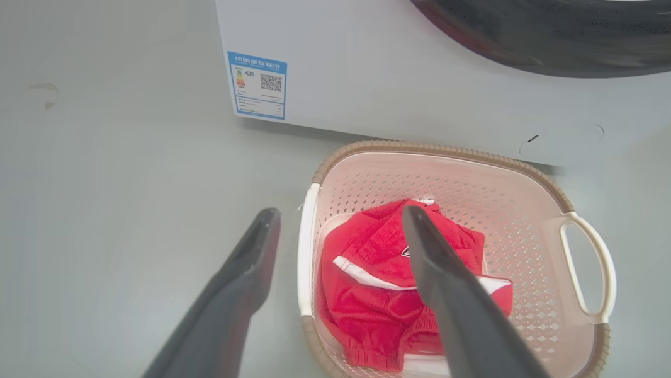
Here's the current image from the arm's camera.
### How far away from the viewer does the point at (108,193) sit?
approximately 15.7 inches

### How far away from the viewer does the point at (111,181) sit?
approximately 16.0 inches

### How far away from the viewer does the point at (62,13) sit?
approximately 20.3 inches

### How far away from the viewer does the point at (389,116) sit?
approximately 16.7 inches

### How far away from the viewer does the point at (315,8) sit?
approximately 11.6 inches

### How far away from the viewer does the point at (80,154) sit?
approximately 16.4 inches

